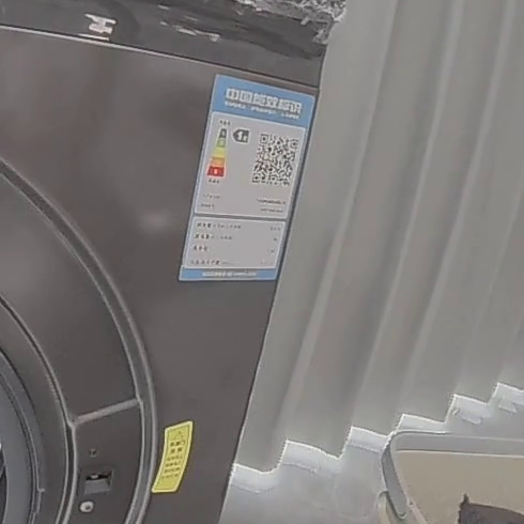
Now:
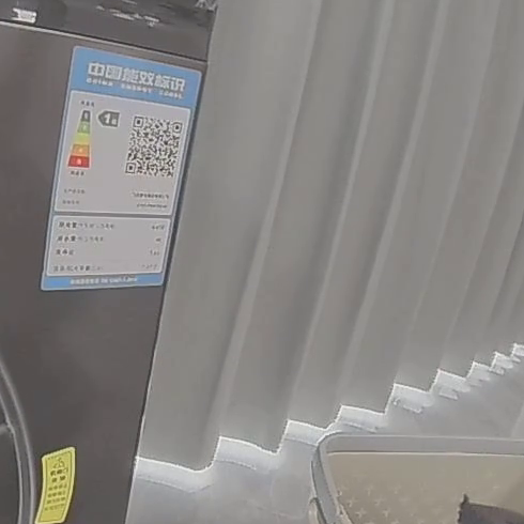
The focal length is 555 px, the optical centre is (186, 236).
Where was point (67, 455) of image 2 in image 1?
[186, 428]
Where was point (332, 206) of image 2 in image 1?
[399, 218]
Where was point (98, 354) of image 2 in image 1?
[218, 339]
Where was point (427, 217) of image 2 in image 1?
[490, 230]
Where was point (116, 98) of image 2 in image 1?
[247, 119]
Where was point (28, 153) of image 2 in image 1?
[175, 163]
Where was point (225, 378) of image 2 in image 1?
[293, 381]
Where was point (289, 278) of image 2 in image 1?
[357, 287]
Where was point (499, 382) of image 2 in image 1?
out of view
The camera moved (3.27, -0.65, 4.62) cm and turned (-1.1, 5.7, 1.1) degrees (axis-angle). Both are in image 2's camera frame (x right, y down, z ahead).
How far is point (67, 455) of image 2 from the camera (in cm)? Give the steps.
Match in image 1: (186, 428)
Lens distortion: too large to triangulate
Estimated depth: about 28.8 cm
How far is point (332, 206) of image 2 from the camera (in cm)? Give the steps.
Match in image 1: (399, 218)
Lens distortion: too large to triangulate
Estimated depth: about 98.9 cm
